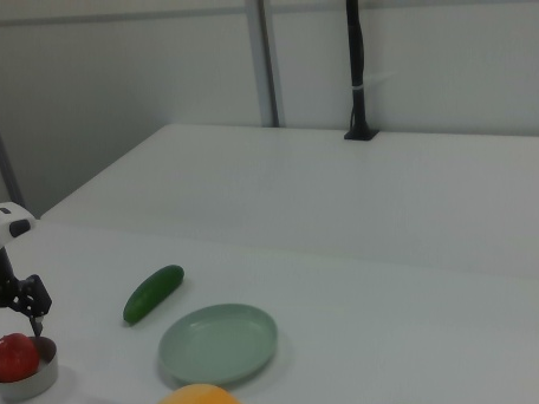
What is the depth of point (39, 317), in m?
1.114
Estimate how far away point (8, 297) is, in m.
1.072
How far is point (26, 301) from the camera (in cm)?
110.2
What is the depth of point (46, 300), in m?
1.100
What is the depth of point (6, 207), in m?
1.045
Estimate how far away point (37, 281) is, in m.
1.076
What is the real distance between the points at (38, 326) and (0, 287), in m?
0.090
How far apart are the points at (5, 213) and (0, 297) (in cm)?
12.7
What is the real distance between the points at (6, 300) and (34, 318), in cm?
5.5
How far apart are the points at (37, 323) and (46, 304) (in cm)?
3.7
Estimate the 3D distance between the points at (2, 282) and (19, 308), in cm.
5.4
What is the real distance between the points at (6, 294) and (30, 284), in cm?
4.3
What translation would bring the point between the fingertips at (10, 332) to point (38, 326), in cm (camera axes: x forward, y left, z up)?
-1.8, -5.0, 1.0
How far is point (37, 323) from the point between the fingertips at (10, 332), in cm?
5.7
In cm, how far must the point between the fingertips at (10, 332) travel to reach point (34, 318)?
6.1
